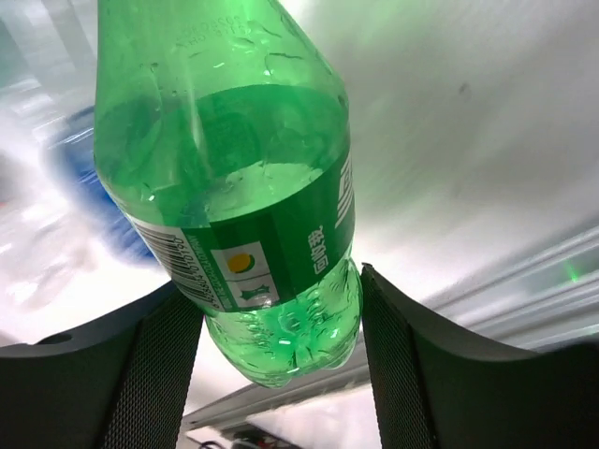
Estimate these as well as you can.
(1) Which is the more distant of the point at (x=305, y=179) and the point at (x=410, y=142)?
Solution: The point at (x=410, y=142).
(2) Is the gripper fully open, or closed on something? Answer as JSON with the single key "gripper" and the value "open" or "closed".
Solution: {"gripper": "closed"}
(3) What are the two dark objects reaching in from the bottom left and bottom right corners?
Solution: Black gripper fingers
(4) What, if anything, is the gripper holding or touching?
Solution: The gripper is holding a green bottle.
(5) Quick sanity check: the point at (x=17, y=405) more than 2 centimeters out from the camera? (yes/no)
Solution: Yes.
